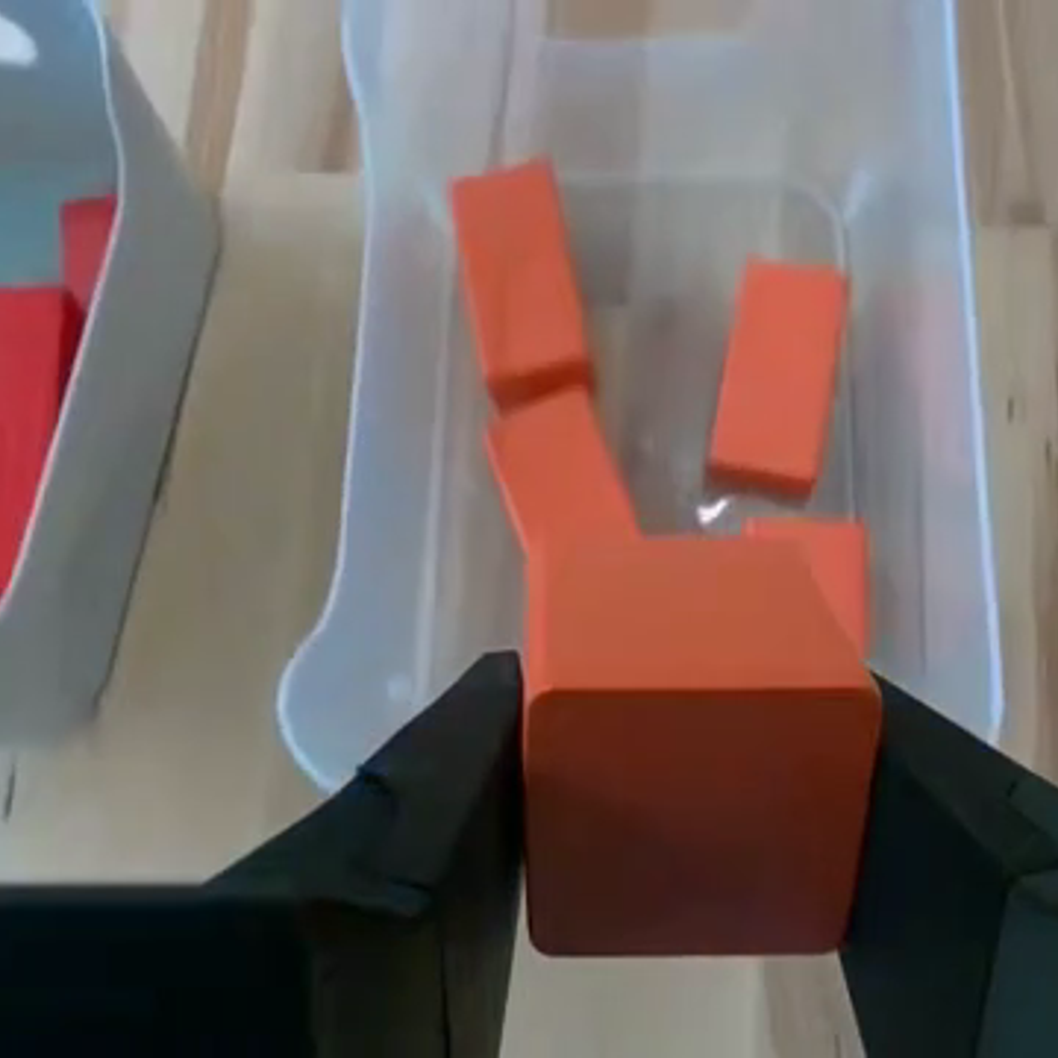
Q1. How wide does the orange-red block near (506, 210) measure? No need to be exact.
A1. 3 cm.

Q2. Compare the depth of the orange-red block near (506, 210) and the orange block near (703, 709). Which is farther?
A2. The orange-red block.

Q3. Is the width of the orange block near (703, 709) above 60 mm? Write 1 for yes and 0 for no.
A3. 0

